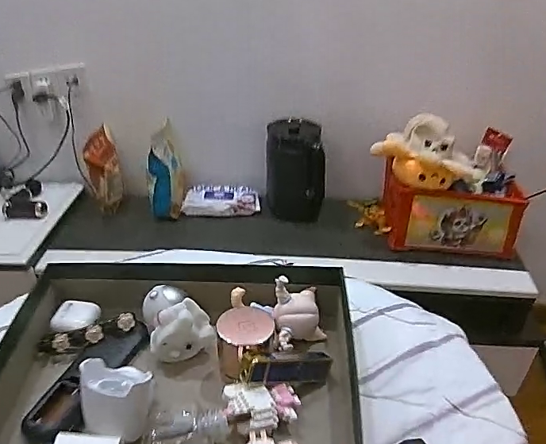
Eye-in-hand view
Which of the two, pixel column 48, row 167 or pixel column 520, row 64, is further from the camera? Pixel column 48, row 167.
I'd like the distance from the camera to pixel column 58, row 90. 1191 millimetres.
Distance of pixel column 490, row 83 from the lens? 1135 millimetres.
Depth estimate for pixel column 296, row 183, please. 1151 millimetres.
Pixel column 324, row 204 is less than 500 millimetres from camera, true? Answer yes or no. No.
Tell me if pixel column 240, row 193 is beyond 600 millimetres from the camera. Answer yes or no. Yes.
